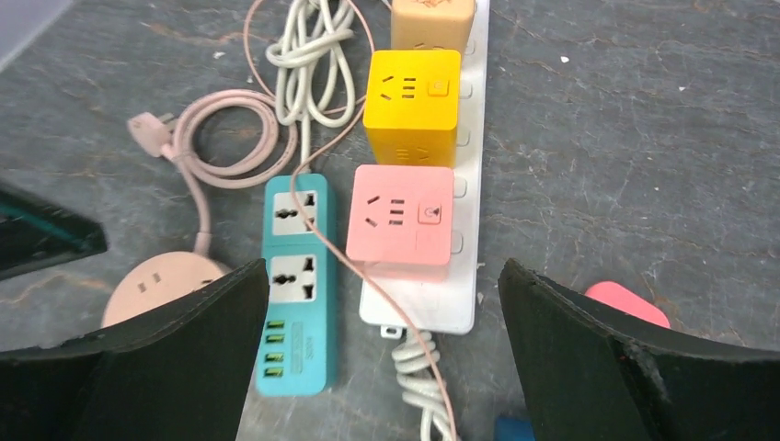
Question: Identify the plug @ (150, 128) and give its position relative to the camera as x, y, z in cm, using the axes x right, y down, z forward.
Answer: -19.8, -7.8, 32.9

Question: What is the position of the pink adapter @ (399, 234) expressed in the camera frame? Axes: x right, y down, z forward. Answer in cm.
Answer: 0.7, 0.7, 22.4

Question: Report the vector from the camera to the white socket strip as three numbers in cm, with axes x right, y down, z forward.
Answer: 3.3, 5.5, 26.9

